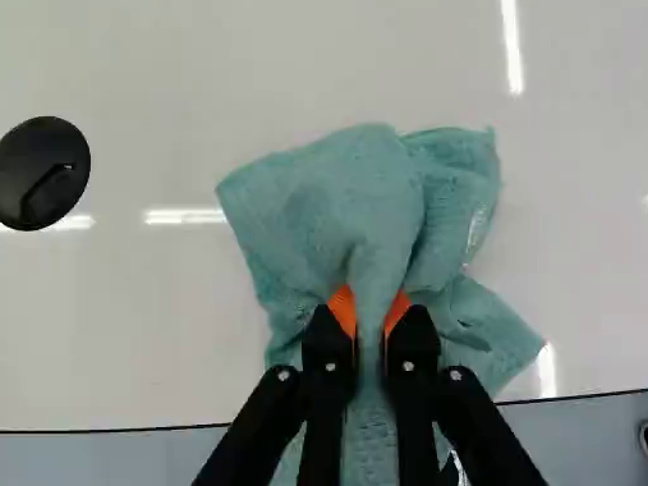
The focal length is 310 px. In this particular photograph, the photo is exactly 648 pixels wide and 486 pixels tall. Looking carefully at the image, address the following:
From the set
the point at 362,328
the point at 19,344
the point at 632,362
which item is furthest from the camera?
the point at 19,344

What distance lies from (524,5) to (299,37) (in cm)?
17.9

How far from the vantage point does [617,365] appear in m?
0.174

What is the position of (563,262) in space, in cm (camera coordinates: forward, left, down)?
(18.9, -16.5, 1.4)

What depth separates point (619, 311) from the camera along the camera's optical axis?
0.586ft

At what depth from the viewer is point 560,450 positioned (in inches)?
32.74

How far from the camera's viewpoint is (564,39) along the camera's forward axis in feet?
0.690

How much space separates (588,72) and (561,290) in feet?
0.553

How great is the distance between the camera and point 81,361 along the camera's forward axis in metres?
0.233

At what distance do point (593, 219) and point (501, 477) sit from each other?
19.5cm

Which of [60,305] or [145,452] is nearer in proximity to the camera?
[60,305]

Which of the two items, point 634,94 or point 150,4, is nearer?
point 634,94

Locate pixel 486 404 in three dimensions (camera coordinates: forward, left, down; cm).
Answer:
(10.3, -5.9, 5.9)

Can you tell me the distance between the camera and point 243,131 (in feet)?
0.785

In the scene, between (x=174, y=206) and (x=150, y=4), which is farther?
(x=150, y=4)

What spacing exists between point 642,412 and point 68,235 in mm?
1413

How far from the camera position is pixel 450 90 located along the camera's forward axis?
0.718 feet

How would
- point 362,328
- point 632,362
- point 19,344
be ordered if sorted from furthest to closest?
1. point 19,344
2. point 632,362
3. point 362,328

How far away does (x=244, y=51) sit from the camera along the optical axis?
0.815ft

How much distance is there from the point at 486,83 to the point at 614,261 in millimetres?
158

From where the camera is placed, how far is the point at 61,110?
265 millimetres

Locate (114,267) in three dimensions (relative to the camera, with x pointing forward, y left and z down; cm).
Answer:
(23.9, 14.8, 1.8)

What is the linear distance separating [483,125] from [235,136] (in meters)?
0.184
